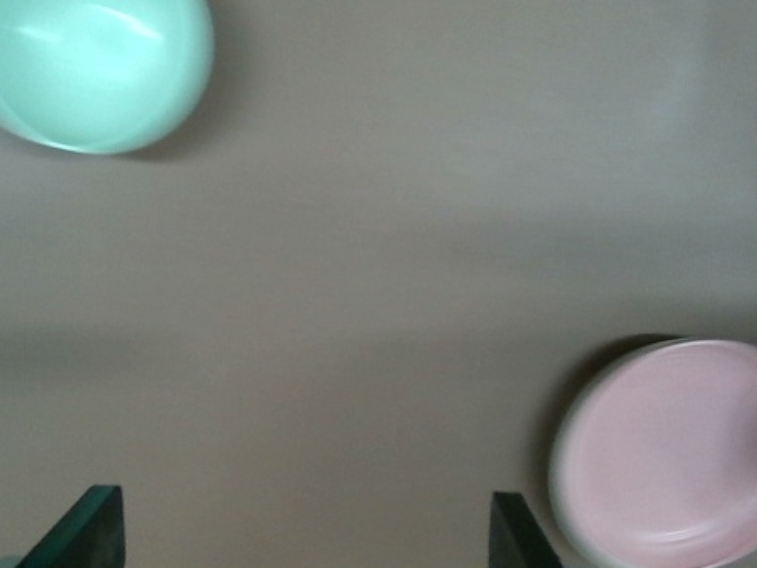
Fingertips to the light blue plate at [76, 32]: how far? Roughly is fine. 356 millimeters
How far apart are the fingertips and the pink plate at [685, 459]? Roughly is fine. 441 millimeters
